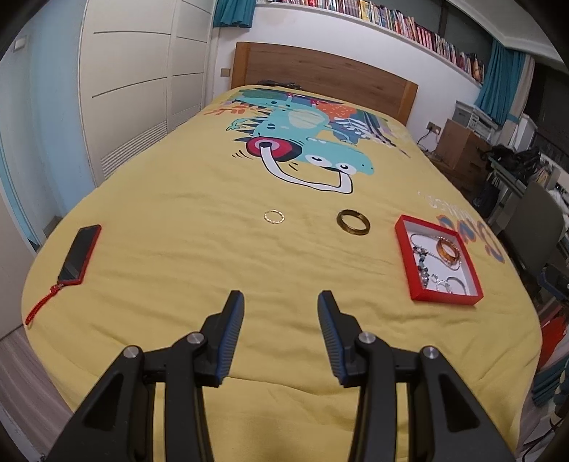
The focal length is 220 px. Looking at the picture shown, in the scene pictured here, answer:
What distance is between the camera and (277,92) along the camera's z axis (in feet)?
4.389

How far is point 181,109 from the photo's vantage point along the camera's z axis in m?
1.324

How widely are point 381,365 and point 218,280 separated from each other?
29.9cm

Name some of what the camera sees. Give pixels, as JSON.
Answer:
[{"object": "red-cased phone", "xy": [80, 255]}]

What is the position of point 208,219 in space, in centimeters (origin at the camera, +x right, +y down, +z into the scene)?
(-14.9, -2.3, 41.7)

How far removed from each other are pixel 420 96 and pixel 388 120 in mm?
616

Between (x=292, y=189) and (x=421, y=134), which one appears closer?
(x=292, y=189)

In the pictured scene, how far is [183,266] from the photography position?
331 millimetres

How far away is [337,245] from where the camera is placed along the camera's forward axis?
417 millimetres

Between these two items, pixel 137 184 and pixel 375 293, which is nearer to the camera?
pixel 375 293

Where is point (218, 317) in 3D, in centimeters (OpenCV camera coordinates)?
(-2.9, 3.9, 9.1)

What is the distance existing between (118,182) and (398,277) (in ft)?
2.398

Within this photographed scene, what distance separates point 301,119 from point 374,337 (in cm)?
118.3

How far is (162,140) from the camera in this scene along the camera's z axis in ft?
2.399

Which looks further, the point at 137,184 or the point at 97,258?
the point at 137,184

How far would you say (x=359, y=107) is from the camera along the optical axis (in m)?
1.380

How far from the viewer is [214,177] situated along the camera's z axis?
1.758 feet

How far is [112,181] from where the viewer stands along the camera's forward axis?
1.625ft
